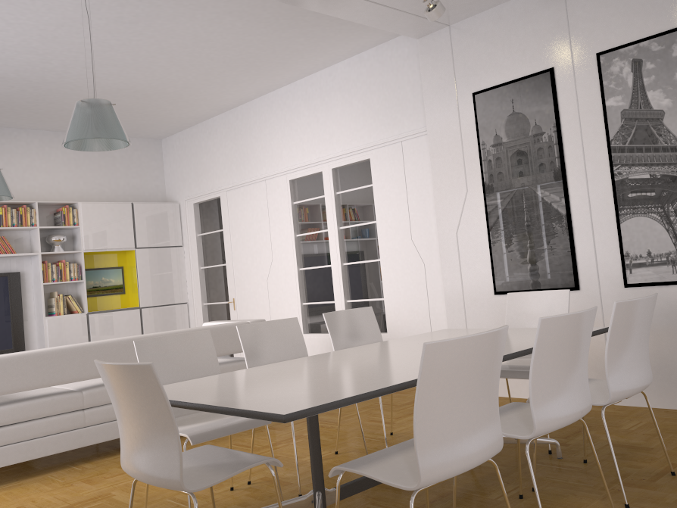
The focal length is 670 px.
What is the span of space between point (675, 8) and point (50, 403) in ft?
16.9

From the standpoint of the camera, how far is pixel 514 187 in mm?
5587

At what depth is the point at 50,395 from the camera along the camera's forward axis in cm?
481

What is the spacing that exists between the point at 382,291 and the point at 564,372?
14.2 feet

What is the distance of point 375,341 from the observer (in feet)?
15.7

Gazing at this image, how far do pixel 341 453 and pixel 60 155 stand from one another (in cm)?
658

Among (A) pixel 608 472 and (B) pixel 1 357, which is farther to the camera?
(B) pixel 1 357

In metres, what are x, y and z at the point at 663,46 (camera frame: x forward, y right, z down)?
(4.65, 2.29, -1.46)

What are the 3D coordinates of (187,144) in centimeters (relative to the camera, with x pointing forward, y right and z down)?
(968, -218, -158)

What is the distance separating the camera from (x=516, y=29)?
5517 mm

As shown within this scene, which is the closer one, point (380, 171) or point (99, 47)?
point (99, 47)

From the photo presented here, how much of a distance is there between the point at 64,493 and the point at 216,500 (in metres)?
1.11

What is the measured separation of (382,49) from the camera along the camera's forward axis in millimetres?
6834

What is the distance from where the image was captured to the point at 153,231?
9.56 meters

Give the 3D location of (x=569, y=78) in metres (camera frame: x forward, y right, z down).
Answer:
(5.20, 1.81, -1.37)

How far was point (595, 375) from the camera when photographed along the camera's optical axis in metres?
5.17

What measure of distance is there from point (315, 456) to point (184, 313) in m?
7.05

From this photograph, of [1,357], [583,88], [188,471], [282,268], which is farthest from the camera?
[282,268]

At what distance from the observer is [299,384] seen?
2876 mm

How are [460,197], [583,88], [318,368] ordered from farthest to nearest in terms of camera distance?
1. [460,197]
2. [583,88]
3. [318,368]

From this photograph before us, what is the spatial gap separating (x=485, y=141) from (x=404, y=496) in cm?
331

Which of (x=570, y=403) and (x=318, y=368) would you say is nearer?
(x=570, y=403)

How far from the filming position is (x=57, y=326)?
8.55 m
